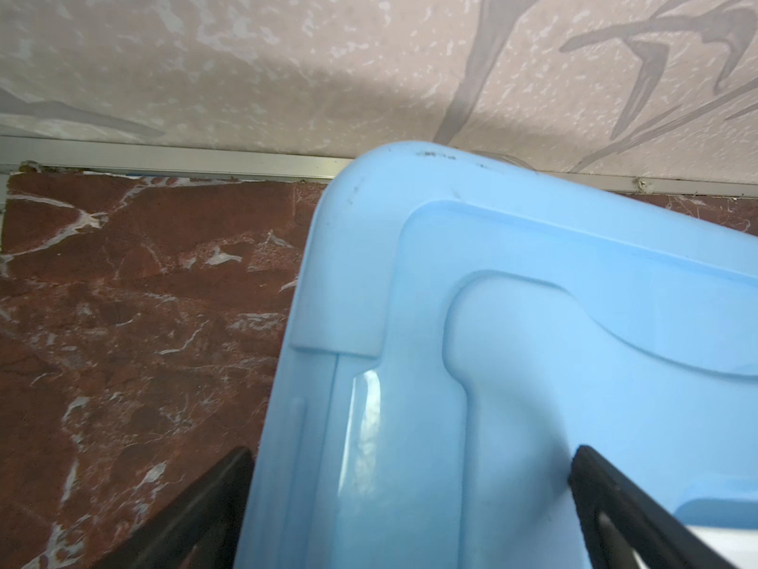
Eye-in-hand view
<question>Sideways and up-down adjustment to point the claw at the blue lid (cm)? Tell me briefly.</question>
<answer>I'd say 3.6 cm to the right and 3.2 cm up.</answer>
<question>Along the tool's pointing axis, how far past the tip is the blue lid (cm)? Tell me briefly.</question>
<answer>About 2.6 cm, forward only.</answer>
